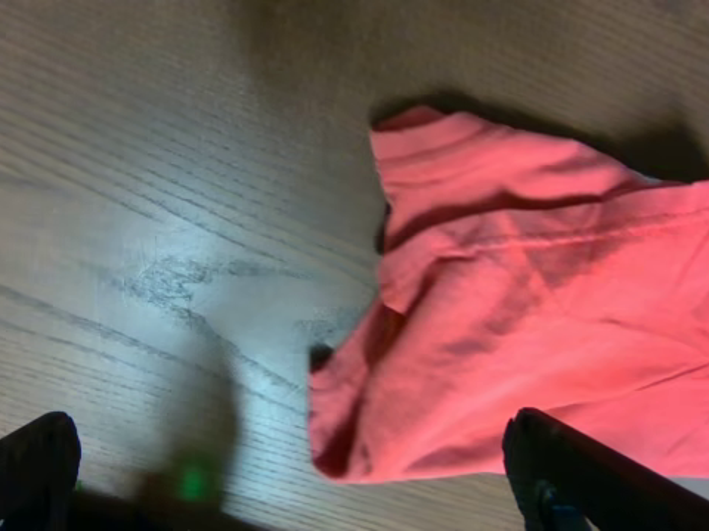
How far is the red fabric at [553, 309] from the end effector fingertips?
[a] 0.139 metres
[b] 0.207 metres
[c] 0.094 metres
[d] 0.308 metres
[b]
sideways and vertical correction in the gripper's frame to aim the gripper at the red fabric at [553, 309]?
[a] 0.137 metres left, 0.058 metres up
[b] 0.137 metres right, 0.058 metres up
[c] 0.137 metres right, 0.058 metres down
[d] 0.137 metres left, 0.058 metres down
[c]
